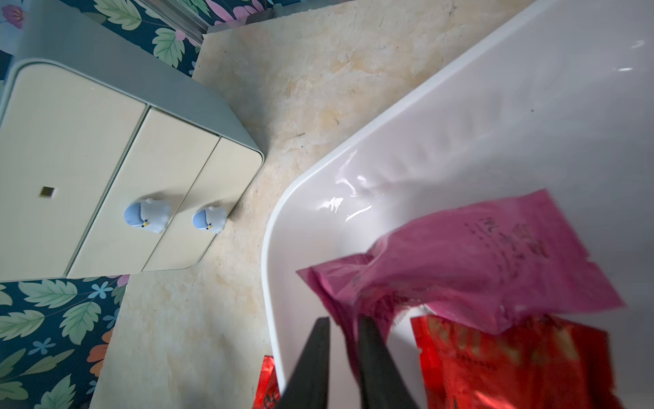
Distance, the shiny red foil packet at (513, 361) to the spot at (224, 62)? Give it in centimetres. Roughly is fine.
roughly 43 cm
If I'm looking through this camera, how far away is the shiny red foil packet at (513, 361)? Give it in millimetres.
Maybe 97 mm.
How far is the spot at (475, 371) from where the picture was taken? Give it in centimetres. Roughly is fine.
Roughly 10 cm.
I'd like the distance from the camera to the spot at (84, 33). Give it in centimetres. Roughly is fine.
The depth is 17 cm.
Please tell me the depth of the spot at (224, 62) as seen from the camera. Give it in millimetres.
It's roughly 340 mm from the lens.
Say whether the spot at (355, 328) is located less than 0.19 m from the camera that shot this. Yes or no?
Yes.
